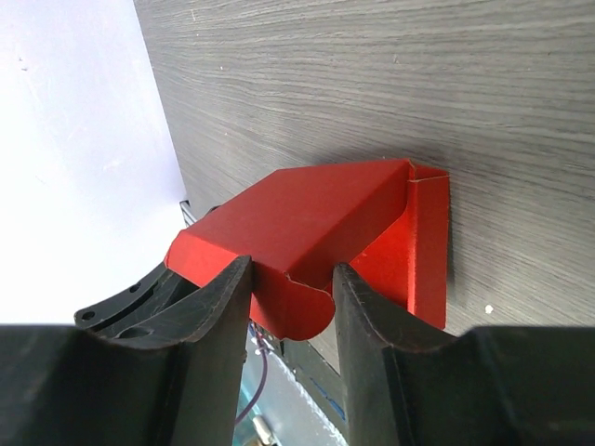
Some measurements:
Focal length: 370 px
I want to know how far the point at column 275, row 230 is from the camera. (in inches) 6.4 in
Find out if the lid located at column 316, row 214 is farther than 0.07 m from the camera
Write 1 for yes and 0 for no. 1
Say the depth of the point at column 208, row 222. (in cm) 20.4 cm
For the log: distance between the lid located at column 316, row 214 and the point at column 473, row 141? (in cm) 7.4 cm
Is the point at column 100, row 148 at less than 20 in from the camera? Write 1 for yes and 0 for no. 0
